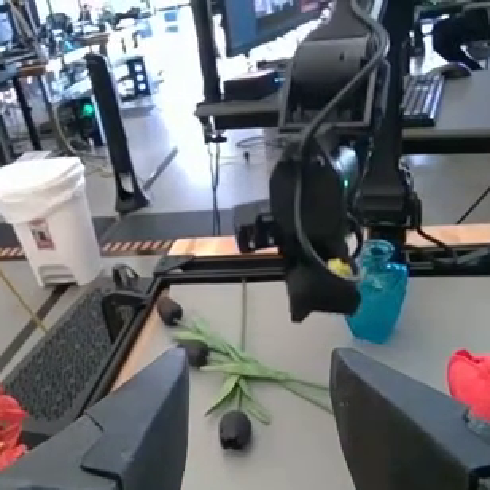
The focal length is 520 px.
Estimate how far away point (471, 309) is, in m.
0.684
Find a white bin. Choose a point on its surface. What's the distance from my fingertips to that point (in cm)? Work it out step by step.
Where the fingertips would meet: pixel (261, 381), depth ≈ 11.0 cm
White bin: pixel (38, 185), depth ≈ 231.9 cm
Ahead = object depth - fingertip depth = 231.9 - 11.0 = 220.9 cm
Right of the fingertips ≈ -80.0 cm
Down from the fingertips ≈ -49.8 cm
Total distance = √(ahead² + right² + down²) = √(220.9² + (-80.0)² + (-49.8)²) = 240.2 cm
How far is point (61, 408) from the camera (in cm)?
106.4
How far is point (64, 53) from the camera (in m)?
4.052
